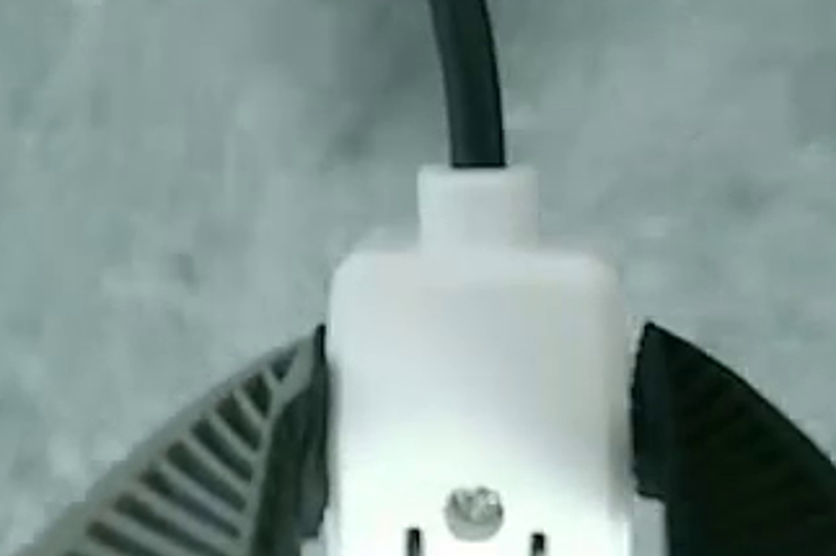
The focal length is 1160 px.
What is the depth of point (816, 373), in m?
0.202
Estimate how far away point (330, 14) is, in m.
0.180
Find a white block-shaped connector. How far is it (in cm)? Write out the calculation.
Position in the image: (480, 350)
Edge pixels: (332, 456), (630, 456)
Apparent span = 630 − 332 = 298 px
True span ≈ 3.0 cm
Depth = focal length × true span / apparent span = 1160 × 3.0 / 298 = 11.7 cm
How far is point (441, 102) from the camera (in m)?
0.186
